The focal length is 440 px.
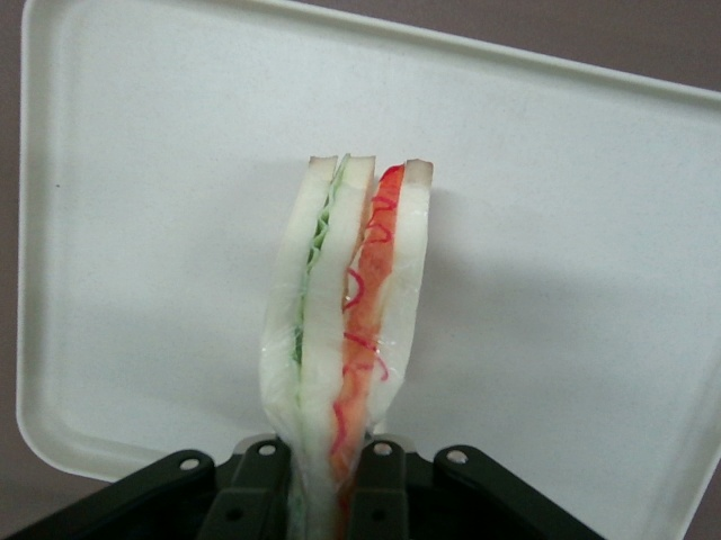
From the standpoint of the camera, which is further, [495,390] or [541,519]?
[495,390]

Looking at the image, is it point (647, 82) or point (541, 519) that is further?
point (647, 82)

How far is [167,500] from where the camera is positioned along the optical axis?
0.331ft

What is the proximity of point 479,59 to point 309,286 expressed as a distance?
0.144 metres

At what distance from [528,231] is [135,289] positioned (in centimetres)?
21.0

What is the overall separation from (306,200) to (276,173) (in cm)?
8.0

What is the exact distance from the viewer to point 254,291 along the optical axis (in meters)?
0.234

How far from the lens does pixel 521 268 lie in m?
0.224

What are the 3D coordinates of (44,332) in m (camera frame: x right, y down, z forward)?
(-0.180, 0.032, 0.244)

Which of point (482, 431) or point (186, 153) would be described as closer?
point (186, 153)

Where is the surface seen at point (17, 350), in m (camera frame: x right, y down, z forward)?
(-0.199, 0.043, 0.250)

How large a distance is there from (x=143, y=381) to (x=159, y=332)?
0.033m

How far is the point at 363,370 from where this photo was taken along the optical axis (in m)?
0.123

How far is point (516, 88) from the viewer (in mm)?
205

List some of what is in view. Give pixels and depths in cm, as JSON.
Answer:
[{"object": "tray", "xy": [564, 225], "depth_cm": 21.8}, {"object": "sandwich", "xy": [348, 327], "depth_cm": 12.6}]

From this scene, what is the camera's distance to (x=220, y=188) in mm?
222

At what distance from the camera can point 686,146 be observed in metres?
0.207

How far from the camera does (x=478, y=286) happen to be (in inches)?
8.94
